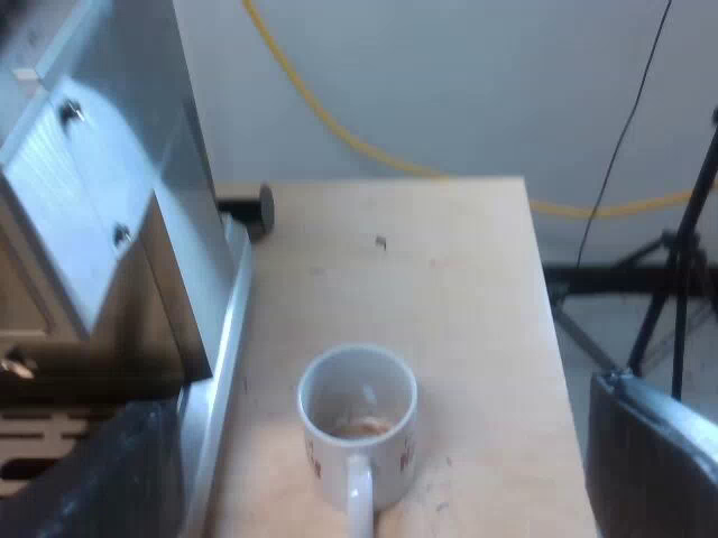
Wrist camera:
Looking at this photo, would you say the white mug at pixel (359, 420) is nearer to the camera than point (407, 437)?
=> nope
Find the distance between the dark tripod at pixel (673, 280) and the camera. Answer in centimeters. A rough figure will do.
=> 124 centimeters
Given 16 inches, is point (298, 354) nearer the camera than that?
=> nope
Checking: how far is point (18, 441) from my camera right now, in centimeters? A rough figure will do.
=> 49 centimeters
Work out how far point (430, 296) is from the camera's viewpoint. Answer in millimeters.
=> 655 millimeters
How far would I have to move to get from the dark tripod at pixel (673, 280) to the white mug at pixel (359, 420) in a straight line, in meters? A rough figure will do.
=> 0.90 meters
